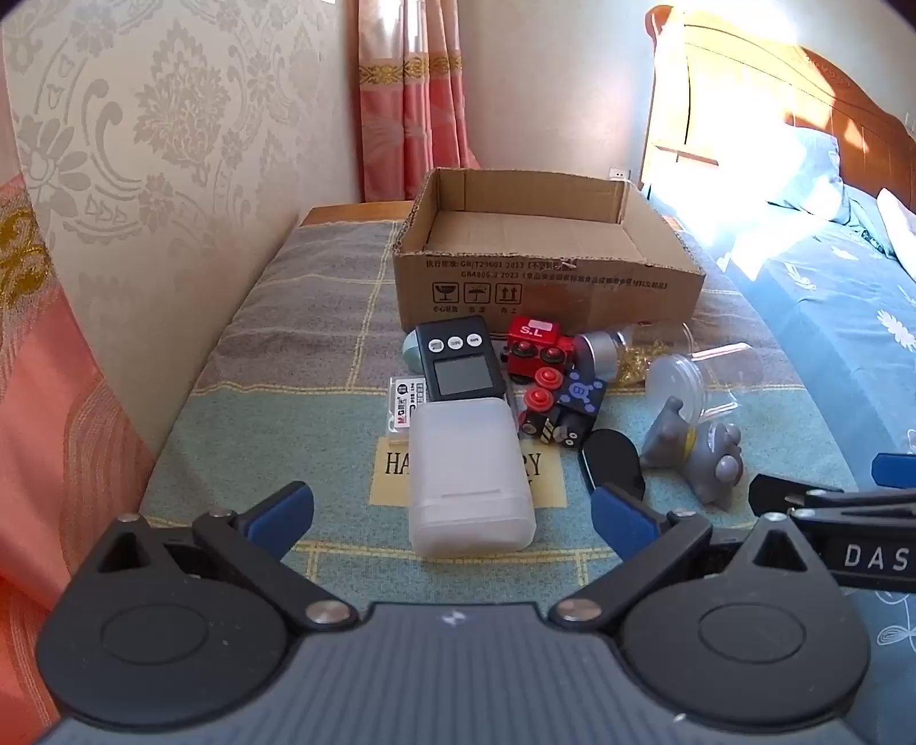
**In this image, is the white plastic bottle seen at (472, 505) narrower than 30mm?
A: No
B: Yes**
A

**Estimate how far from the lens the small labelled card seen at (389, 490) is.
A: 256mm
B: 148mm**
A

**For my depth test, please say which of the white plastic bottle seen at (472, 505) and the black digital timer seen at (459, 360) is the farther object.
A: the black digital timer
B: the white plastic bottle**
A

